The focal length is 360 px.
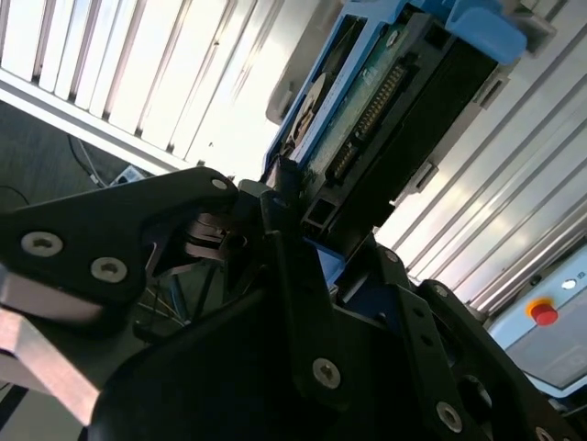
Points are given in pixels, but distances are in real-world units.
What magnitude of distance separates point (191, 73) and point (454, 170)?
1.072 ft

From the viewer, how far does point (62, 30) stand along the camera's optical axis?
1.229 feet

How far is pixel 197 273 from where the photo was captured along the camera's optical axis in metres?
1.541

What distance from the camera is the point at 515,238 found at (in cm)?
48.7

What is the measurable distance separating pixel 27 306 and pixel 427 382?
81mm

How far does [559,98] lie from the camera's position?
396mm

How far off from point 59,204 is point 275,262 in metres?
0.050

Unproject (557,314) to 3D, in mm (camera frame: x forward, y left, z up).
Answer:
(474, -350, -128)

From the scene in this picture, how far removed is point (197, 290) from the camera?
1.522 metres

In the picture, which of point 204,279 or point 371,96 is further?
point 204,279

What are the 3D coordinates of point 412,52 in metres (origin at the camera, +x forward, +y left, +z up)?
(0.098, -0.033, 0.045)

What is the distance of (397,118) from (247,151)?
34.6 cm

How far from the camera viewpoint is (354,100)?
0.122 metres

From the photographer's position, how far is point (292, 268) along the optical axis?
0.295 feet

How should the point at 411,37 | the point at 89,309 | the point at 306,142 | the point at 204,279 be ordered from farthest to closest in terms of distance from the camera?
the point at 204,279, the point at 306,142, the point at 411,37, the point at 89,309

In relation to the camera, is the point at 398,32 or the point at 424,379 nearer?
the point at 424,379

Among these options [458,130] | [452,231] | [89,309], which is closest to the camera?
[89,309]

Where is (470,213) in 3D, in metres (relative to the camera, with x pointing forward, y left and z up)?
(0.470, -0.232, 0.006)

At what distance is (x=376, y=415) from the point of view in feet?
0.235

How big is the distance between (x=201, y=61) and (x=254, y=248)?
13.26 inches

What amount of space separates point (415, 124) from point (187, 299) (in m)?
1.514

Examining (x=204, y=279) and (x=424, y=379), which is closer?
(x=424, y=379)

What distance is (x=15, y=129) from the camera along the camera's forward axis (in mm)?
1297
